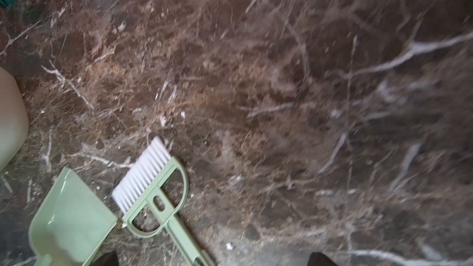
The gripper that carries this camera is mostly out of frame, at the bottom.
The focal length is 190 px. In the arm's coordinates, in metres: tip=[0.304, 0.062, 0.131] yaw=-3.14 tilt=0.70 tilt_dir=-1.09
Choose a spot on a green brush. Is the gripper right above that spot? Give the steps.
Green brush: pixel (147, 184)
Going straight down, the gripper lands at: (249, 220)
Error right in the picture ≈ -0.133 m
Error up in the picture ≈ 0.036 m
Picture right, in the arm's axes = (cos(yaw), sin(yaw)) = (cos(-3.14), sin(-3.14)) = (-1.000, -0.002)
Picture up, in the arm's axes = (-sin(yaw), cos(yaw)) = (0.002, -1.000)
Move = error right × picture right + error up × picture up = -0.133 × (-1.000, -0.002) + 0.036 × (0.002, -1.000) = (0.133, -0.036) m
Goal = tip + move = (0.304, 0.062) + (0.133, -0.036) = (0.437, 0.026) m
Distance to move = √(0.133² + (-0.036)²) = 0.138 m
Lined up (within 0.02 m)? 0.138 ≥ 0.02, so no
